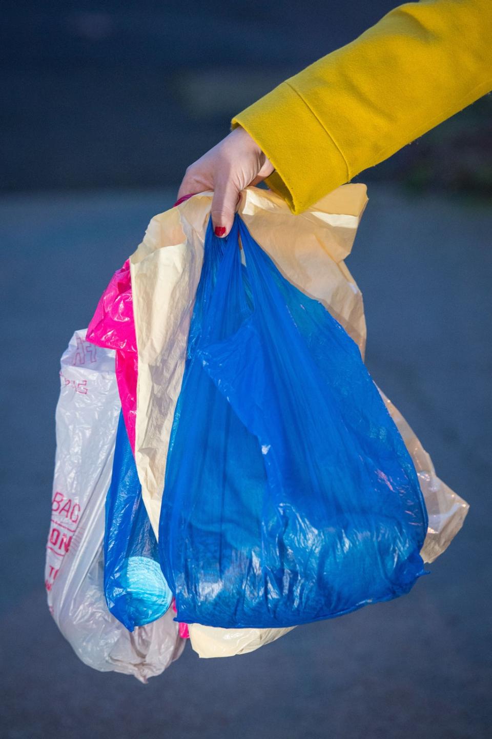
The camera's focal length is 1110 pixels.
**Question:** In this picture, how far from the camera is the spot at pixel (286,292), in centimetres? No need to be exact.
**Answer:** 126

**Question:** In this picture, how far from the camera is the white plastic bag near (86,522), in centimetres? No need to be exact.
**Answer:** 131

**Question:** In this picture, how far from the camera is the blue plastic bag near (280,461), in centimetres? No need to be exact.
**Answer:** 115

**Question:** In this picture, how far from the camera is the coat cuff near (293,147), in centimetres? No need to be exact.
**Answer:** 113

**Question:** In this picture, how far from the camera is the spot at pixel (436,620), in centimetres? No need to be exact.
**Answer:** 172

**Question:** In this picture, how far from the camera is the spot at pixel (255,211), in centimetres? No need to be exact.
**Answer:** 124

